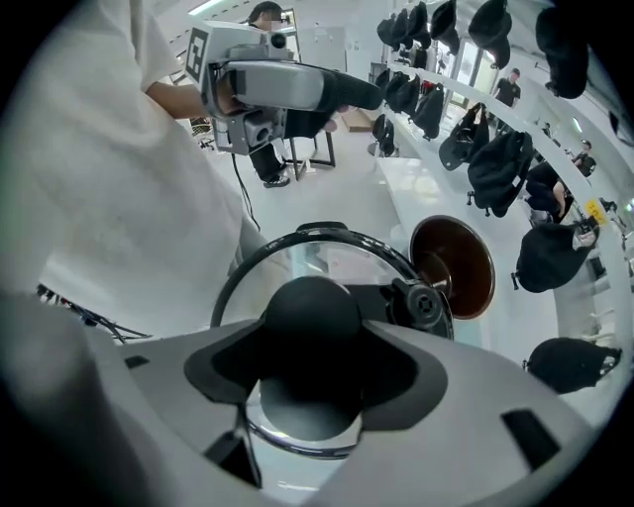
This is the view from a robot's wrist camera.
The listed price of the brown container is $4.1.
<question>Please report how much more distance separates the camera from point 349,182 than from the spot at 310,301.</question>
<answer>Close to 1.29 m.</answer>
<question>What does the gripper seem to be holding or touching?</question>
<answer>It seems to be holding a round, clear lid with a dark rim.</answer>
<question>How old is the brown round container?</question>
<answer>Can't tell from the photo.</answer>
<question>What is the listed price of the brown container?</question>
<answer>$4.1</answer>
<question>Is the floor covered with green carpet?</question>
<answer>No, the floor is pale and smooth.</answer>
